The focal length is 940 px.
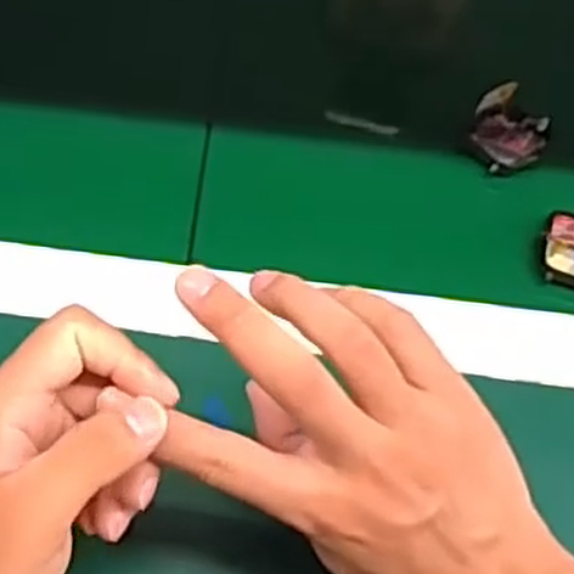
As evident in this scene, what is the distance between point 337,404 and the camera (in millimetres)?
312

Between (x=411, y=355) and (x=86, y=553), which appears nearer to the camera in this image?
(x=411, y=355)

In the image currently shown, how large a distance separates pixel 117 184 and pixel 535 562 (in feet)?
0.999

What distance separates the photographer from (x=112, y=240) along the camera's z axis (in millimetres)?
539

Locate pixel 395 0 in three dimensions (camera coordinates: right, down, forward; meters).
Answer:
(0.128, -0.345, 1.165)

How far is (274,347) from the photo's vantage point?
1.001 ft

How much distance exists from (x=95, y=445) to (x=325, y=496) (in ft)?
0.261

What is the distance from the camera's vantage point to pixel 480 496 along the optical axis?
13.55 inches

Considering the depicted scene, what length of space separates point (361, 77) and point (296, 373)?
3.120 feet

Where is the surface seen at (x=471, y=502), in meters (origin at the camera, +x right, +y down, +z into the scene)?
(0.063, 0.076, 0.342)

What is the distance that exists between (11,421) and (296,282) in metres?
0.110

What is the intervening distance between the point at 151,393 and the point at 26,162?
245 millimetres

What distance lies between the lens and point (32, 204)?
1.700ft

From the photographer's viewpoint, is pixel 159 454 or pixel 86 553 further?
pixel 86 553

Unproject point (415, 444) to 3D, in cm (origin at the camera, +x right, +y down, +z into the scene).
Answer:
(4.3, 5.4, 32.9)

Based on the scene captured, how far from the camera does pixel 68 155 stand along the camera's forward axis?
1.707 feet

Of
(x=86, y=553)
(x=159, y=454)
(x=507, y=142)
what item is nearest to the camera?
(x=159, y=454)

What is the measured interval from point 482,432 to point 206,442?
0.333ft

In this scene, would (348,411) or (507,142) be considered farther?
(507,142)

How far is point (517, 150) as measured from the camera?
0.532 metres

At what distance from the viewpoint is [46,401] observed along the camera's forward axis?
0.306m

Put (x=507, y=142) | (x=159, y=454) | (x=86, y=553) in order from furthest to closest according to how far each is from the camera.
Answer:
(x=507, y=142) > (x=86, y=553) > (x=159, y=454)

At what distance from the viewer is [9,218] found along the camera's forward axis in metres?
0.515
